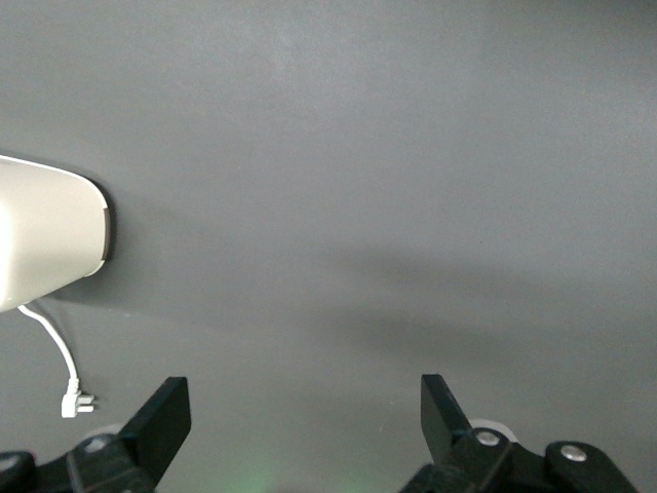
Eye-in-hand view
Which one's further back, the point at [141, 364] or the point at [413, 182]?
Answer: The point at [141, 364].
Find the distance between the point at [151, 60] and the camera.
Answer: 0.458 metres.
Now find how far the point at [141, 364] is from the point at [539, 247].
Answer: 0.557 metres.
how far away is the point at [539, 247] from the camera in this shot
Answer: 0.480 metres.
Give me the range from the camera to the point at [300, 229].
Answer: 0.497 metres.
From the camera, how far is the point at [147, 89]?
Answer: 0.467 metres.
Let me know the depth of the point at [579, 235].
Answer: 0.473 metres.
